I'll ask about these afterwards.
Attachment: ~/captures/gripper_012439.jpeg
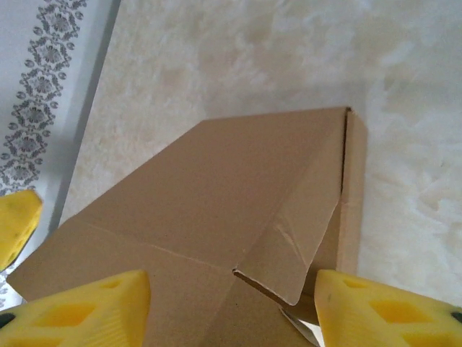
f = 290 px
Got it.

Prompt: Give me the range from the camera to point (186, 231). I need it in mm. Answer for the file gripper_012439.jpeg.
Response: 141 mm.

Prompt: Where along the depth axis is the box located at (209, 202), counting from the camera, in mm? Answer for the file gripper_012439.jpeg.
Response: 156 mm.

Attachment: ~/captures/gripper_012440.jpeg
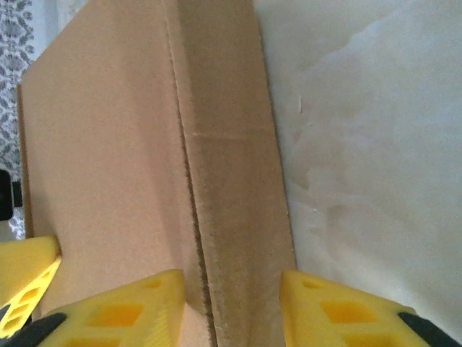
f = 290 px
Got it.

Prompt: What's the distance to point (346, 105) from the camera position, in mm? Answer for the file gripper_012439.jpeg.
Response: 252 mm.

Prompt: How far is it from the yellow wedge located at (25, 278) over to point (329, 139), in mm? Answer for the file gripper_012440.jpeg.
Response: 166 mm.

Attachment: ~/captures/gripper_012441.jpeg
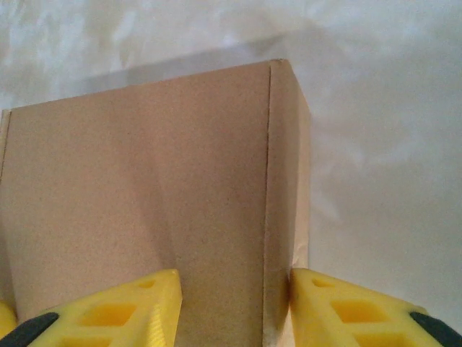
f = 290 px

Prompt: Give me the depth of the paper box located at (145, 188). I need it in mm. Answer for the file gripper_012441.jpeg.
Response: 105 mm.

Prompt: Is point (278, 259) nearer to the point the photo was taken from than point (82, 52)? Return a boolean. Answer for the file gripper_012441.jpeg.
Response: True

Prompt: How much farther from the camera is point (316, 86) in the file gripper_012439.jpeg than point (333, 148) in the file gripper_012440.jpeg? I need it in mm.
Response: 163 mm.

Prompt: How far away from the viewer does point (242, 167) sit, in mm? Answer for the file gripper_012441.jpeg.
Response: 91 mm.

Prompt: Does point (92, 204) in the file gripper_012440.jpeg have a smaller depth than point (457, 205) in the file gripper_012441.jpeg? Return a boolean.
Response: False

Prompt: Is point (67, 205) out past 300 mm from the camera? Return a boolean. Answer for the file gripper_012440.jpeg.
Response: False

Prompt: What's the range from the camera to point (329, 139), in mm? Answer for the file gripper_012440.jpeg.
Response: 109 mm.

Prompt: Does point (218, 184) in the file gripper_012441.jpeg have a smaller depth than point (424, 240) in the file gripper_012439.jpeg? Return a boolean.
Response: True

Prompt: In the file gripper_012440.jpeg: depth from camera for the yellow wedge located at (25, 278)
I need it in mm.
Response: 148 mm.

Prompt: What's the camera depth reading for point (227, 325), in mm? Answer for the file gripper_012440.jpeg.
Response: 83 mm.

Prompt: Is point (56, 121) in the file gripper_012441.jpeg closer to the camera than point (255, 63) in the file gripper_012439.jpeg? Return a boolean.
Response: True

